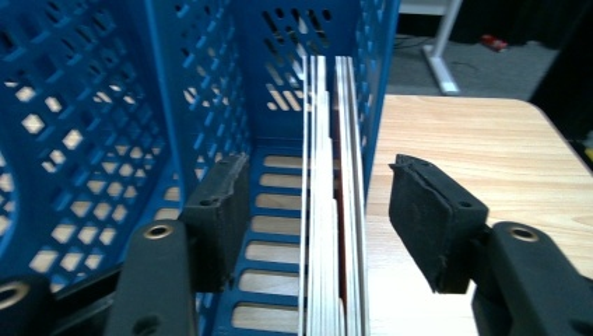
> For my depth test, please say which of the surface at column 116, row 233 and the surface at column 463, row 240 is the farther object.
A: the surface at column 116, row 233 B: the surface at column 463, row 240
A
> Could you estimate how far the surface at column 49, row 90 is from the camera?
A: 255 mm B: 98 mm C: 158 mm D: 61 mm
C
> Please report the distance between the lens and the surface at column 206, row 196.
A: 39 mm B: 161 mm C: 19 mm D: 80 mm
D
